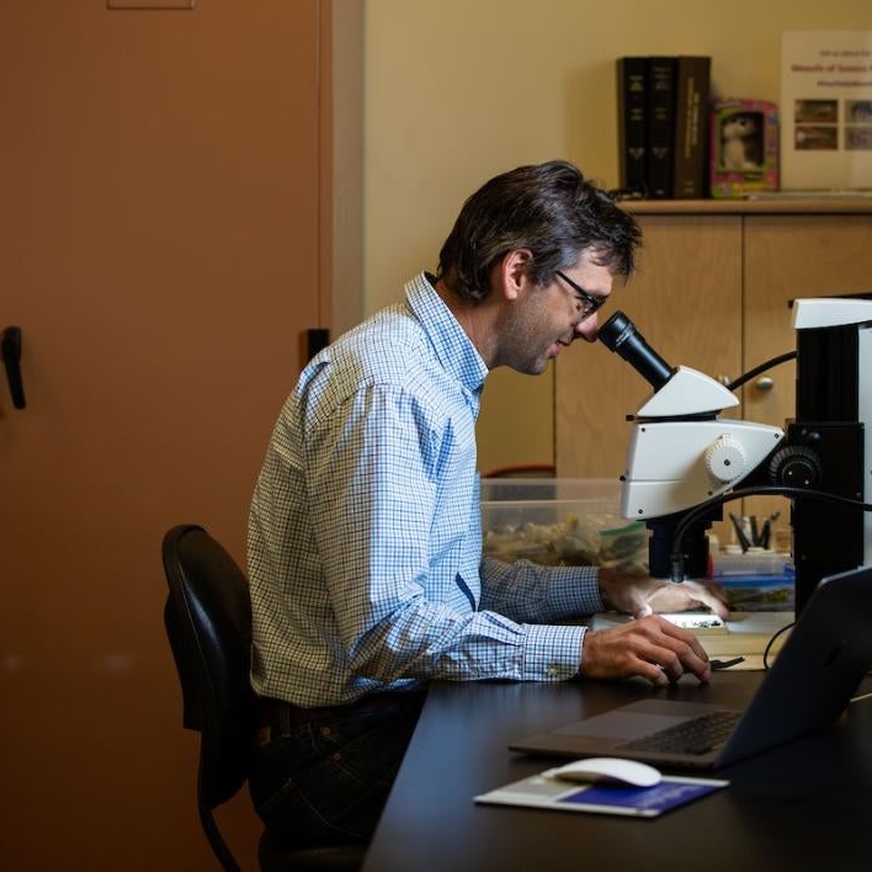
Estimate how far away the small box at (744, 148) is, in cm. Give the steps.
Opposite edges: (744, 99), (744, 197)
Physical size ≈ 23.0 cm
Size in pixels = 197 − 99 = 98 px
Focal length ≈ 1570 px
Depth = focal length × physical size ÷ size in pixels = 1570 × 23.0 ÷ 98 = 368.5 cm
